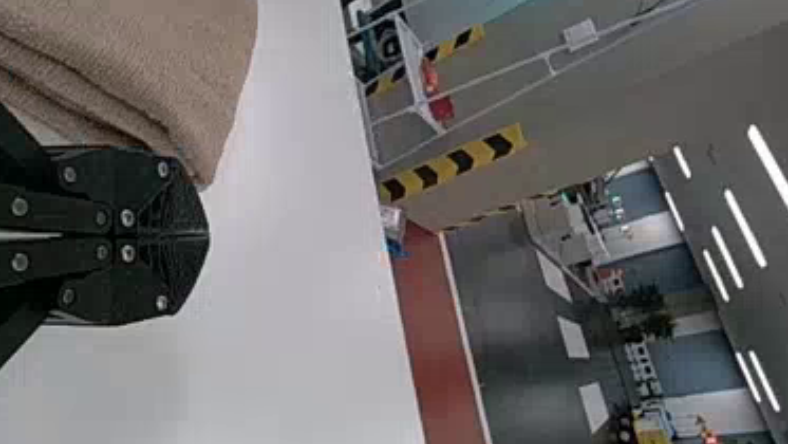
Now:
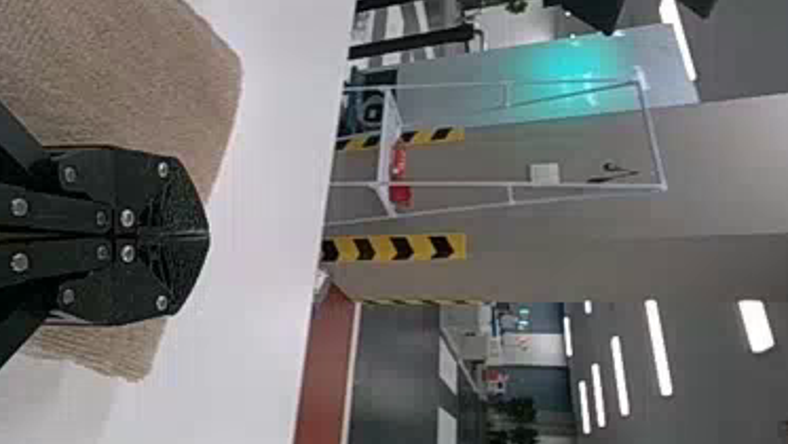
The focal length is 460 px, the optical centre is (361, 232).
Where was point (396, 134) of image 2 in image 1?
[419, 55]
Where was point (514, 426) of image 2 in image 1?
[644, 317]
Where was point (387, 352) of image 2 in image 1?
[486, 274]
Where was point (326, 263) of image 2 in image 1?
[395, 202]
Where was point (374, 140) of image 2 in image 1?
[401, 72]
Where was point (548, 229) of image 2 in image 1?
[601, 86]
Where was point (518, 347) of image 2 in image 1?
[623, 238]
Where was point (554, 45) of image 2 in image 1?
out of view
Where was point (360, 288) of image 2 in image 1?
[436, 217]
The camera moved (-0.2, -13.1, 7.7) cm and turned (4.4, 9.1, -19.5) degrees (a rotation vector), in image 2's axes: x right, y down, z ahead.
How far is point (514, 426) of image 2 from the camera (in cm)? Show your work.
Match in image 1: (644, 317)
Lens distortion: small
Corrected for the turn = (644, 317) rotated by (-4.4, -9.1, 19.5) degrees = (511, 420)
Disparity in y = 420 - 426 = -6 px, too small to triangulate
Depth: about 1312.8 cm
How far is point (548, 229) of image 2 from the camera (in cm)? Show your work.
Match in image 1: (601, 86)
Lens distortion: small
Corrected for the turn = (601, 86) rotated by (-4.4, -9.1, 19.5) degrees = (539, 201)
Disparity in y = 201 - 229 = -28 px
Pixels from centre = 201 - 232 = -31 px
Depth = (focal length * move down - pixels from centre * move ahead) / disparity = (460 * (-13.1) - (-31) * 7.7) / (-28) = (-6026 - (-238.7)) / (-28) = -5787.3 / (-28) = 206.7 cm
